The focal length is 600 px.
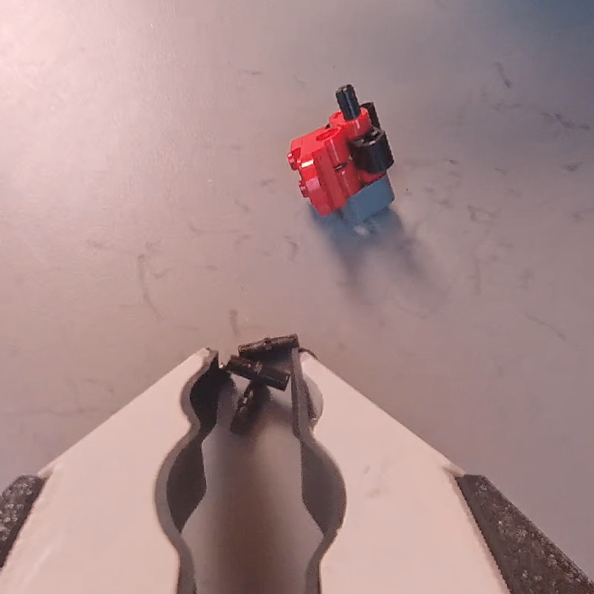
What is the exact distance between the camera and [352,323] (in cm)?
16.6

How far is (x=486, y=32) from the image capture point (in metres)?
0.211

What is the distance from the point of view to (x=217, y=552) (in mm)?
137

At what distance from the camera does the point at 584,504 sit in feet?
0.485

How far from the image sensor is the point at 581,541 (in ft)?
0.471

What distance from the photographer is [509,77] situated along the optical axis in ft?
0.669

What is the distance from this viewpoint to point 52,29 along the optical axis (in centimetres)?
20.3
